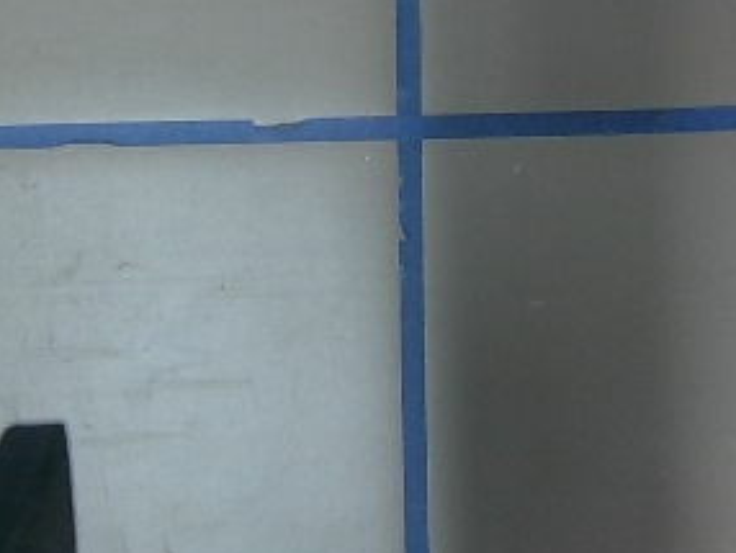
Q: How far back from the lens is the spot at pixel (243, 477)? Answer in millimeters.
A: 504
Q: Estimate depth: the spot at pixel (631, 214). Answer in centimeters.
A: 48.4
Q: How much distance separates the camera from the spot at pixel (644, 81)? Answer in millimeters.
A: 475
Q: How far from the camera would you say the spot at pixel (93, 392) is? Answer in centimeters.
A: 49.9
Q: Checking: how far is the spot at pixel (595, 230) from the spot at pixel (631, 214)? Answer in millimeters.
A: 16
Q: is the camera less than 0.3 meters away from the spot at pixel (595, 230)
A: no
